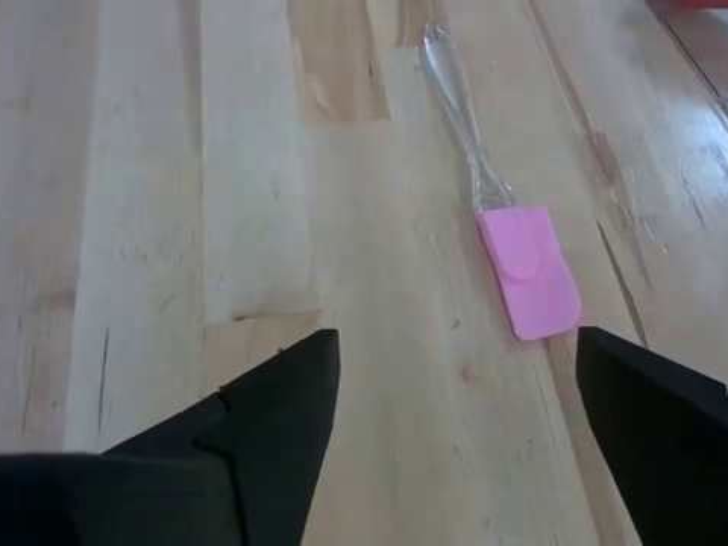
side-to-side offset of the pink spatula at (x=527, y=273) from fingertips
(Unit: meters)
Right: 0.033 meters

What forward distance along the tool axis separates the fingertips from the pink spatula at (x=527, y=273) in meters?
About 0.102 meters

